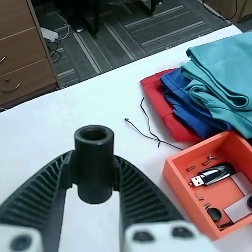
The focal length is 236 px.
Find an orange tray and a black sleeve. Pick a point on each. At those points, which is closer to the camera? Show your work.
Orange tray: at (176, 173), depth ≈ 28.3 cm
Black sleeve: at (93, 157), depth ≈ 12.1 cm
Depths: 12.1 < 28.3
Closer: black sleeve
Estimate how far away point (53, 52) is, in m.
1.48
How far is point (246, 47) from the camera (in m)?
0.36
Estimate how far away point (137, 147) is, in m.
0.36
